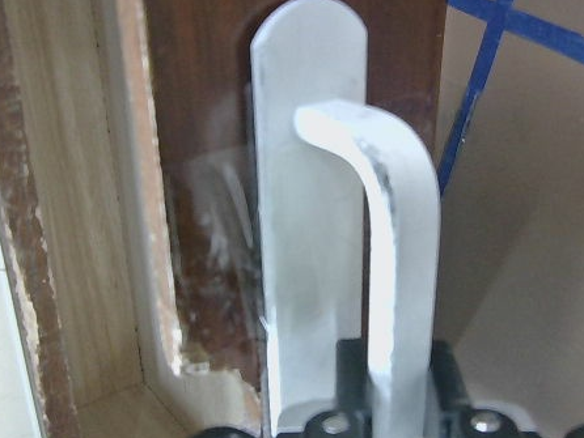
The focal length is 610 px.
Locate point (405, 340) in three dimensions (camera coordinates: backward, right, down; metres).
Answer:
(-0.127, 0.024, 0.026)

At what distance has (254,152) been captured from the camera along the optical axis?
132 mm

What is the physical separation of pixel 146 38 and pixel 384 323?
0.072 meters

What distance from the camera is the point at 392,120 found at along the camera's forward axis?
121mm

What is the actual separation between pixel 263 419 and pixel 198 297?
0.137ft

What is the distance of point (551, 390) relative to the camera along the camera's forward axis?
0.294 m

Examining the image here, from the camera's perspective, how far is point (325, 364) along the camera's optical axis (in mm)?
155

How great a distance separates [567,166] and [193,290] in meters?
0.192

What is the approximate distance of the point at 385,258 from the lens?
121 mm

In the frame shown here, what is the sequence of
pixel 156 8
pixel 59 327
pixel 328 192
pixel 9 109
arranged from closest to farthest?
pixel 156 8 < pixel 328 192 < pixel 9 109 < pixel 59 327

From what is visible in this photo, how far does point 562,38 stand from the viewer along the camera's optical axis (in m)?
0.247

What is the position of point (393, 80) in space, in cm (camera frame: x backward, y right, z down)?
(-14.7, 2.5, -3.4)

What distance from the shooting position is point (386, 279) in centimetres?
12.2

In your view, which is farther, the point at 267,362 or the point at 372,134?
the point at 267,362

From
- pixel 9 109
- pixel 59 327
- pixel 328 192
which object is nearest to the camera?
pixel 328 192

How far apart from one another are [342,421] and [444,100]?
22.8 cm

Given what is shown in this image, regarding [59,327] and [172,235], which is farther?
[59,327]

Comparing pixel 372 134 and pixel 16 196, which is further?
pixel 16 196

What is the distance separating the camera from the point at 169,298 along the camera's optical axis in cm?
13.5

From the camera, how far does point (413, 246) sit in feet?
0.392

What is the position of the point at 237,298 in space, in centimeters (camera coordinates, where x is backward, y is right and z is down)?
(-14.1, -1.2, 1.8)

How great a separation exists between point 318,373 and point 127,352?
1.038ft

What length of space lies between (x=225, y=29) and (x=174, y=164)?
28 mm
